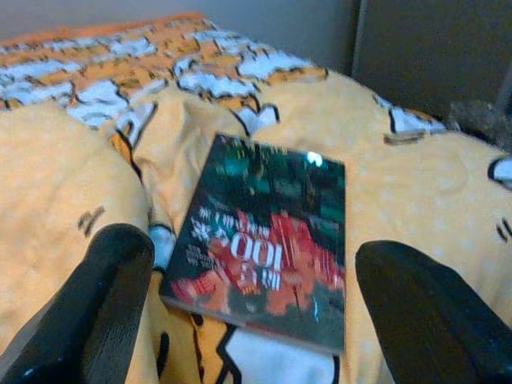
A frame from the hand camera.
The span of the book at column 269, row 239 from edge to edge is 0.138 m.
